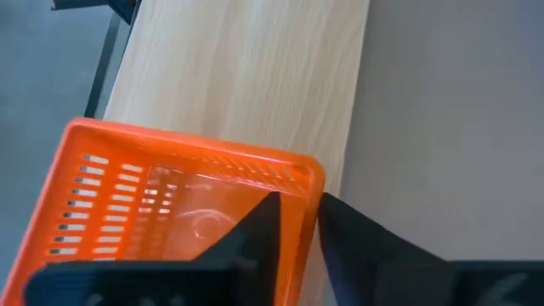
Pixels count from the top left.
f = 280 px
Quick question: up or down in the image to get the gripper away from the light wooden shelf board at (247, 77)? down
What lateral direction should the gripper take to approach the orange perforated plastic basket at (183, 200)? left
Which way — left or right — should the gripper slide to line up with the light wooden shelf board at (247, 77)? left
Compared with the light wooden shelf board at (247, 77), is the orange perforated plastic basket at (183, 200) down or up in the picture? down
